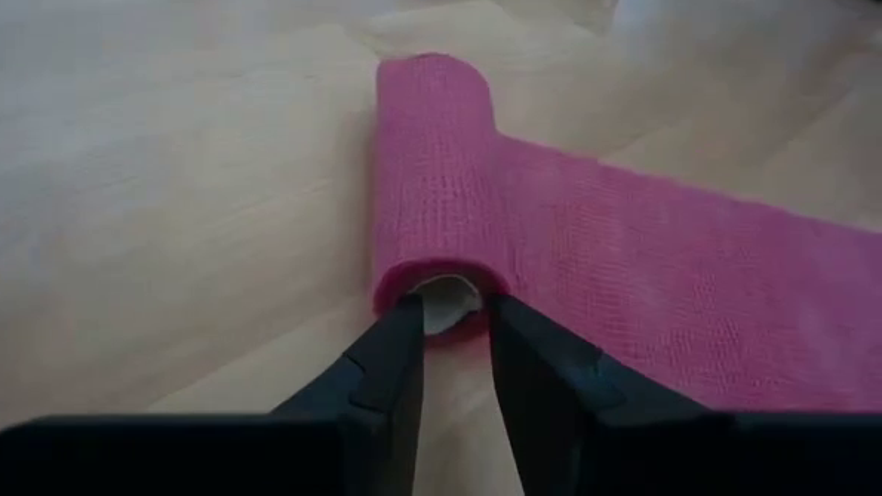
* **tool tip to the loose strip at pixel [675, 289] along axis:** 54 millimeters.
